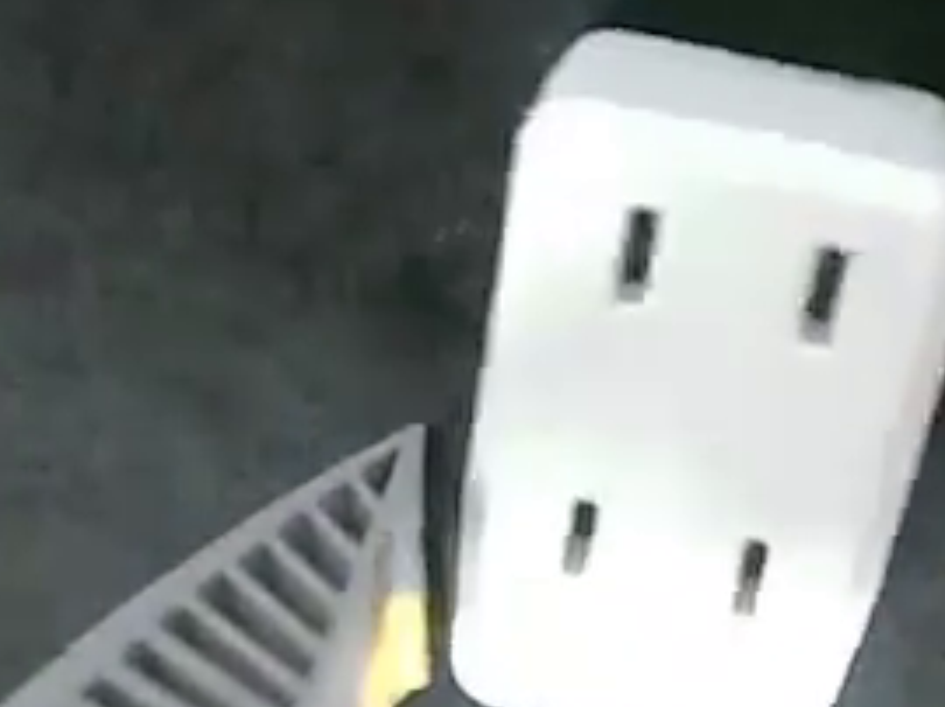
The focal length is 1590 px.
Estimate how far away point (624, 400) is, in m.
0.112
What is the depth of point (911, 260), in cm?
10.5
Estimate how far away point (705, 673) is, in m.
0.120
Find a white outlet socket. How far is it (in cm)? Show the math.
Position in the image: (719, 400)
Edges: (457, 540), (866, 622)
Apparent size = sqrt((866 - 457)^2 + (622 - 540)^2) = 417 px
Actual size: about 3.1 cm
Distance = focal length * actual size / apparent size = 1590 * 3.1 / 417 = 11.8 cm
